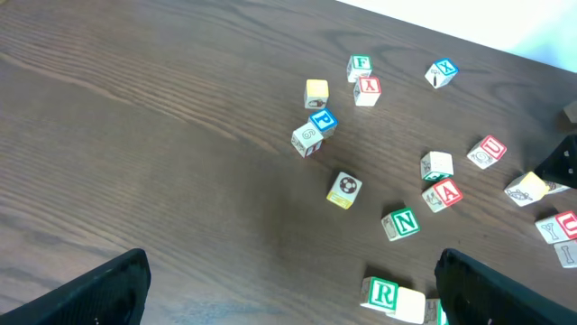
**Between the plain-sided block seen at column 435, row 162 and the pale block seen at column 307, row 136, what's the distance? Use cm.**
17.1

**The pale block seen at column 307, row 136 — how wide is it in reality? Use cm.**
3.9

